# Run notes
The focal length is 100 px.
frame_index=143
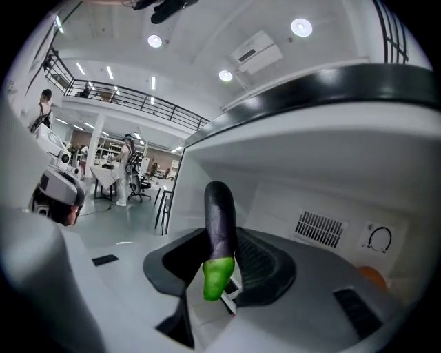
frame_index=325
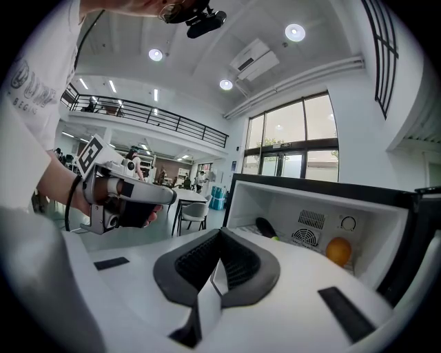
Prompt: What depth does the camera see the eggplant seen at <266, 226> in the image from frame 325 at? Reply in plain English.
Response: The photo places the eggplant seen at <266, 226> in the image from frame 325 at a depth of 29.9 centimetres.

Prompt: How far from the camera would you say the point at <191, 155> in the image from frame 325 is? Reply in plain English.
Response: From the lens, the point at <191, 155> in the image from frame 325 is about 512.1 centimetres away.

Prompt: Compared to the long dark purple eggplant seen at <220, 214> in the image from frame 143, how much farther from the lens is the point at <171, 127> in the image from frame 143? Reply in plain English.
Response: The camera's distance to the point at <171, 127> in the image from frame 143 is greater than its distance to the long dark purple eggplant seen at <220, 214> in the image from frame 143 by 349.1 centimetres.

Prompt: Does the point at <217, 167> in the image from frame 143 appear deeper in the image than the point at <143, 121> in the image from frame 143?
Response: No

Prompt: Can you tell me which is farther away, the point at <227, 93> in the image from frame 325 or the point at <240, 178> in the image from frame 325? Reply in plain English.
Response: Comparing the point at <227, 93> in the image from frame 325 with the point at <240, 178> in the image from frame 325, the object at greater depth is the point at <227, 93> in the image from frame 325.

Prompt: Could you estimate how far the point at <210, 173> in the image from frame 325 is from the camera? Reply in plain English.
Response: In camera coordinates, the point at <210, 173> in the image from frame 325 has a depth of 548.4 centimetres.

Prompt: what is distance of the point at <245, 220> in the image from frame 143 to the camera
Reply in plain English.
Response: The camera is separated from the point at <245, 220> in the image from frame 143 by 27.3 centimetres.

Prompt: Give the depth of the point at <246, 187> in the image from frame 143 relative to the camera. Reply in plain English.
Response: The range from the camera to the point at <246, 187> in the image from frame 143 is 25.5 centimetres.

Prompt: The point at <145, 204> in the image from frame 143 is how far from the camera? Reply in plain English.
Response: The camera is separated from the point at <145, 204> in the image from frame 143 by 222.9 centimetres.

